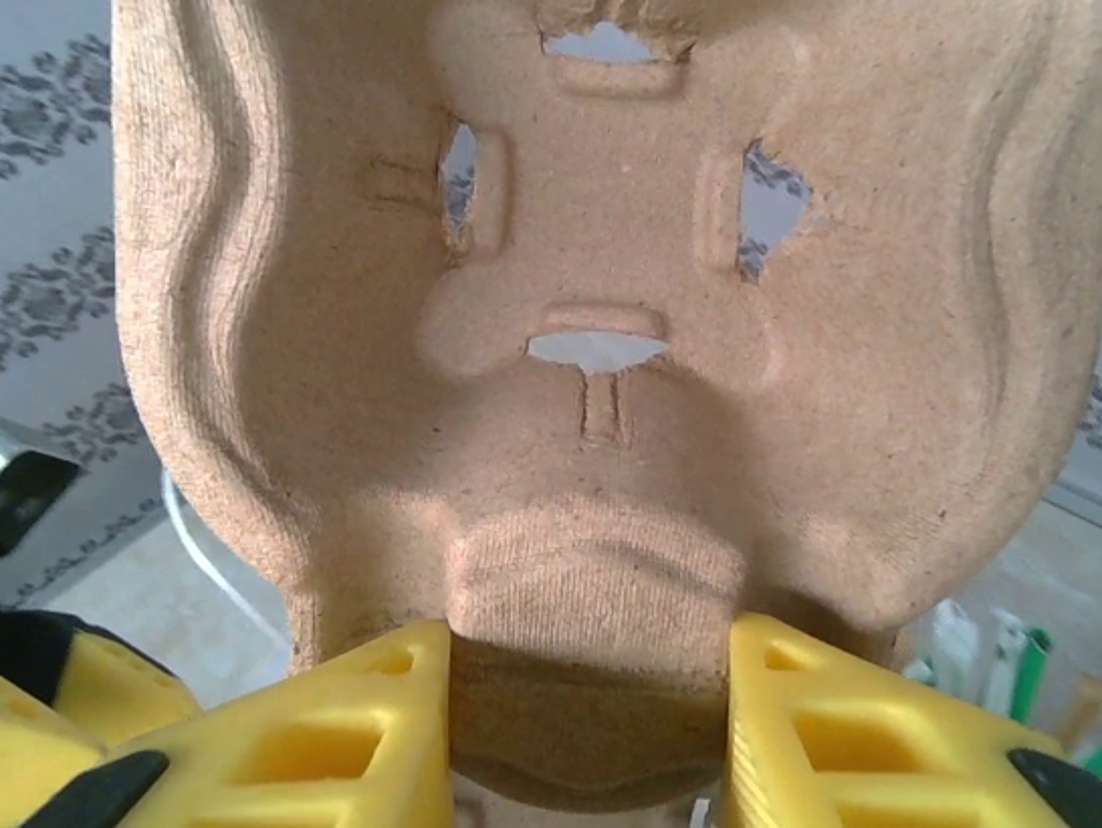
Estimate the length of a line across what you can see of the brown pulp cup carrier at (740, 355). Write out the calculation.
Real span ≈ 10.3 cm
Opposite edges: (124, 355), (1096, 355)
Span in the image = 1096 − 124 = 972 px
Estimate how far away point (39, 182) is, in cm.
58.1
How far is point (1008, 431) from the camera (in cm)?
8.5
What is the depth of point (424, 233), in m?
0.110
